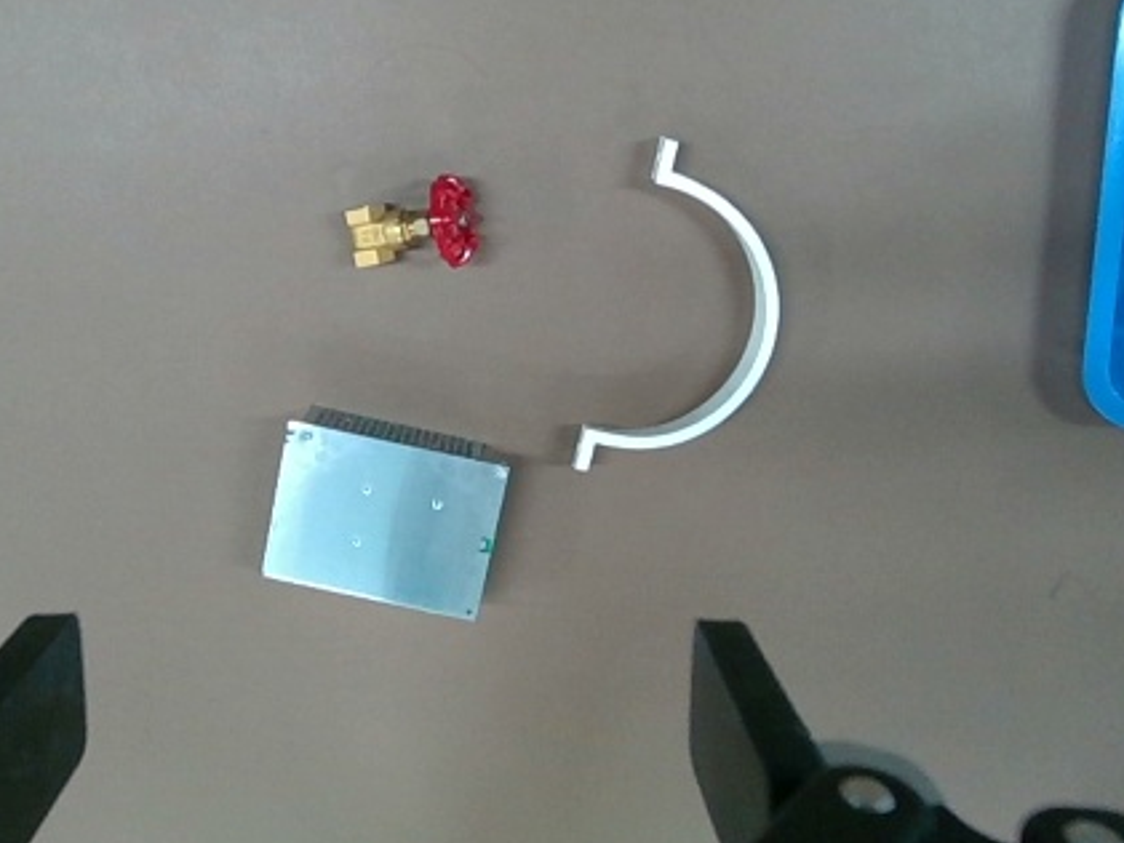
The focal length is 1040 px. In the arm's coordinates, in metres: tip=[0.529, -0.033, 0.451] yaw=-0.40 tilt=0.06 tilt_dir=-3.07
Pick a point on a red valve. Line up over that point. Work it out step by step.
Red valve: at (452, 220)
Going straight down, the gripper lands at: (473, 303)
Error right in the picture ≈ -0.009 m
Error up in the picture ≈ 0.052 m
Picture right, in the arm's axes = (cos(yaw), sin(yaw)) = (cos(-0.40), sin(-0.40)) = (0.921, -0.389)
Picture up, in the arm's axes = (-sin(yaw), cos(yaw)) = (0.389, 0.921)
Move = error right * picture right + error up * picture up = -0.009 * (0.921, -0.389) + 0.052 * (0.389, 0.921) = (0.012, 0.051) m
Target = tip + move = (0.529, -0.033) + (0.012, 0.051) = (0.541, 0.018) m
Distance to move = sqrt(0.012^2 + 0.051^2) = 0.052 m
Lined up before the move (within 0.02 m)? 0.052 >= 0.02, so no
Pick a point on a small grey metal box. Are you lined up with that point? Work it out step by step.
Small grey metal box: at (385, 513)
Going straight down, the gripper lands at: (473, 303)
Error right in the picture ≈ -0.052 m
Error up in the picture ≈ -0.119 m
Picture right, in the arm's axes = (cos(yaw), sin(yaw)) = (cos(-0.40), sin(-0.40)) = (0.921, -0.389)
Picture up, in the arm's axes = (-sin(yaw), cos(yaw)) = (0.389, 0.921)
Move = error right * picture right + error up * picture up = -0.052 * (0.921, -0.389) + (-0.119) * (0.389, 0.921) = (-0.094, -0.089) m
Target = tip + move = (0.529, -0.033) + (-0.094, -0.089) = (0.435, -0.122) m
Distance to move = sqrt((-0.094)^2 + (-0.089)^2) = 0.129 m
Lined up (within 0.02 m)? 0.129 >= 0.02, so no
